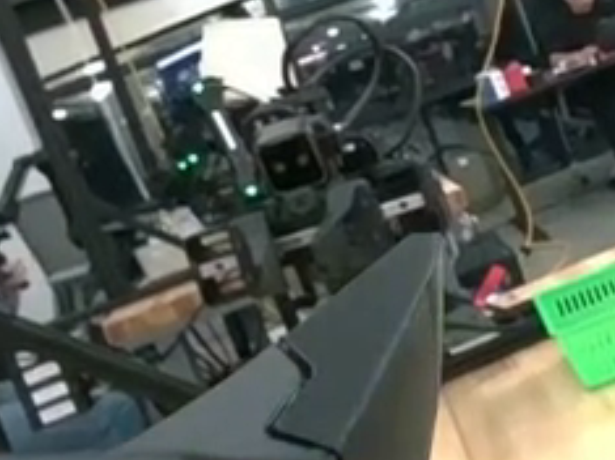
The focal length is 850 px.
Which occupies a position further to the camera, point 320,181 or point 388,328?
point 320,181

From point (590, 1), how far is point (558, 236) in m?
1.23

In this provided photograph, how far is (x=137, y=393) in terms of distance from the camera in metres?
0.78

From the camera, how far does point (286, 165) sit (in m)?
0.65

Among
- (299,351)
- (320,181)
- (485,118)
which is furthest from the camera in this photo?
(485,118)

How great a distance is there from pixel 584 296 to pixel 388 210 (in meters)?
0.22

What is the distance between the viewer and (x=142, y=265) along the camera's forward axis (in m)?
2.06

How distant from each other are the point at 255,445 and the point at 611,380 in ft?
2.04

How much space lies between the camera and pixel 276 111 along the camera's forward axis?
672mm

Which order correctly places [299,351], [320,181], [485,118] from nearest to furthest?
[299,351]
[320,181]
[485,118]

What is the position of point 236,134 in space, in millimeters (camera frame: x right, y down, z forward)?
(-50, -72, 662)

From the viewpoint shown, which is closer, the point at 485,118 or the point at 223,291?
the point at 223,291

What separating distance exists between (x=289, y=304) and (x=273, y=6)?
148.00 inches

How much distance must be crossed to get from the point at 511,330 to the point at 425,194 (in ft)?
0.74

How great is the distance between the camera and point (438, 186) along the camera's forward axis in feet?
2.04

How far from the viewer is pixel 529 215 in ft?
13.60

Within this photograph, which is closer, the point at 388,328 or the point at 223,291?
the point at 388,328

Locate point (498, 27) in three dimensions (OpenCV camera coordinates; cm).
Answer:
(93.7, -99.8, 407.6)

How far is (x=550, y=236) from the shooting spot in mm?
3825

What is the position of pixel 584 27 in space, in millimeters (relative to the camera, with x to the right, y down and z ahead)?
(1378, -1010, 4050)

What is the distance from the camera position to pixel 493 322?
0.81m

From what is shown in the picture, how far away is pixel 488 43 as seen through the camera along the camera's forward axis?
4.11 metres

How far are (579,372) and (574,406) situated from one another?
0.098ft
